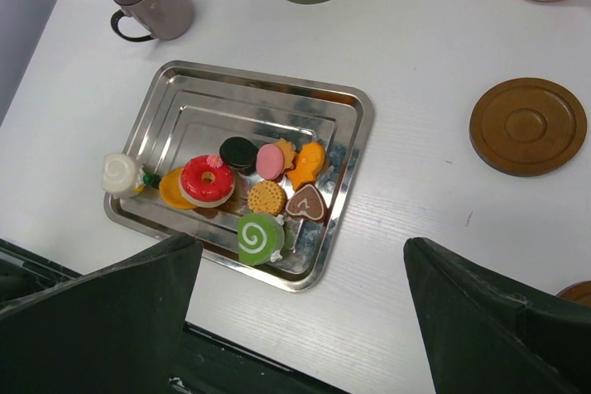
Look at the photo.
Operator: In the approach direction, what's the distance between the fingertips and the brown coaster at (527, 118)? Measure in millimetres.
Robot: 222 mm
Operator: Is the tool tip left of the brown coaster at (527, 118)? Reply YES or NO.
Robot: YES
